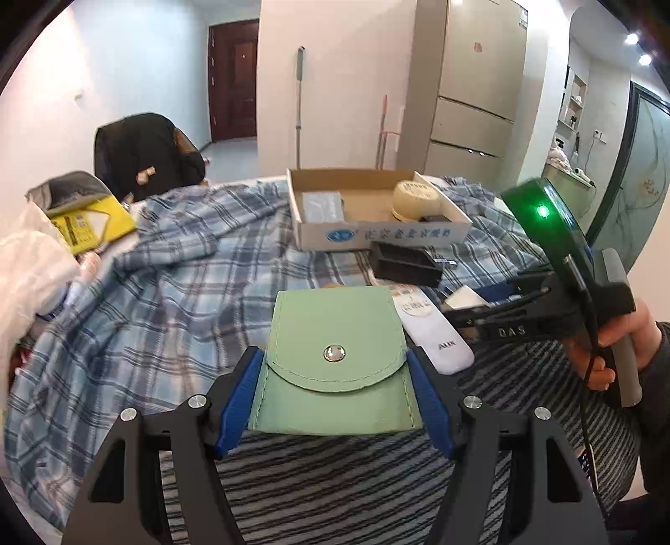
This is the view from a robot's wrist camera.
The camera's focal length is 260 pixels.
Looking at the spot at pixel (x=481, y=141) and the green pouch seen at (x=336, y=361), the camera sits closer to the green pouch seen at (x=336, y=361).
The cardboard box seen at (x=376, y=235) has a depth from the camera of 0.298 meters.
The camera depth at the spot at pixel (x=393, y=109) is 1.377 meters.
In this image, the depth of the spot at pixel (x=342, y=491) is roughly 0.108 meters.
The estimated depth of the spot at pixel (x=521, y=298) from the camera is 0.161 meters.
The cardboard box seen at (x=376, y=235) and the green pouch seen at (x=336, y=361) sit about 0.212 meters from each other.
Of the spot at pixel (x=508, y=102) and the spot at pixel (x=143, y=205), the shallower in depth is the spot at pixel (x=143, y=205).
